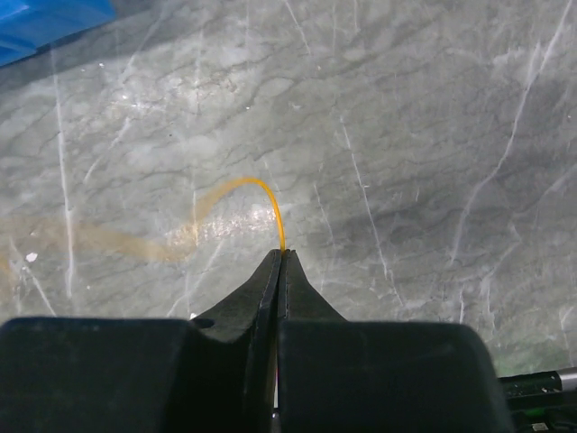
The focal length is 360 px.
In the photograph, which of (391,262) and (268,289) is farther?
(391,262)

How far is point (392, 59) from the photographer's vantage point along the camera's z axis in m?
0.163

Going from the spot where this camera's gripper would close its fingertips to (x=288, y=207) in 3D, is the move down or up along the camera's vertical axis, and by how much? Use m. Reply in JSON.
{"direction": "up", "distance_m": 0.023}

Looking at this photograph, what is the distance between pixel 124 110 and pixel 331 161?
0.109 meters

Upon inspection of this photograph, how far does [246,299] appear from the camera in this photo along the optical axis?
0.092 meters

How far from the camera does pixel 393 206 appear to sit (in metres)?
0.182

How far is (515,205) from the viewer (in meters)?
0.176

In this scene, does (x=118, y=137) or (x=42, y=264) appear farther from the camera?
(x=42, y=264)

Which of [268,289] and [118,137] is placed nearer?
[268,289]

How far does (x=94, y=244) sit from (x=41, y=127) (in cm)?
6.9

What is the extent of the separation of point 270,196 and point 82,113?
107 millimetres

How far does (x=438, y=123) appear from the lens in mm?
169

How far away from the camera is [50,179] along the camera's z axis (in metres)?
0.196

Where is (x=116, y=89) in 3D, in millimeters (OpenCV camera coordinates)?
(-91, -63, 178)

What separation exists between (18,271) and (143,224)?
0.302 ft

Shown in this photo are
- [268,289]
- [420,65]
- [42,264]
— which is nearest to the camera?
[268,289]

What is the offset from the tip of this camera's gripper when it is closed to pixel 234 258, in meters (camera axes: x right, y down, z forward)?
(-0.029, 0.006, 0.050)

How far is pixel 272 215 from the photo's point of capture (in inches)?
7.47

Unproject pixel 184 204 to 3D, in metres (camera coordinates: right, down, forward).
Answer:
(-0.061, -0.006, 0.193)

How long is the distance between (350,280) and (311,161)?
0.227 ft

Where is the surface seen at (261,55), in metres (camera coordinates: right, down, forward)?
(-0.016, -0.076, 0.167)

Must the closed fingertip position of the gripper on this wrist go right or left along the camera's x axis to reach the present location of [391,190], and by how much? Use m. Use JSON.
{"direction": "right", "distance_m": 0.054}

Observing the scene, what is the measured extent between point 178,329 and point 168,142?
6.59 inches

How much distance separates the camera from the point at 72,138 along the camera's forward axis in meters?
0.188

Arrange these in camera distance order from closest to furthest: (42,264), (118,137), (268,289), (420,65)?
(268,289) → (420,65) → (118,137) → (42,264)

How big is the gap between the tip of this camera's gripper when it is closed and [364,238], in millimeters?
58

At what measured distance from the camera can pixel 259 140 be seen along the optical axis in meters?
0.179
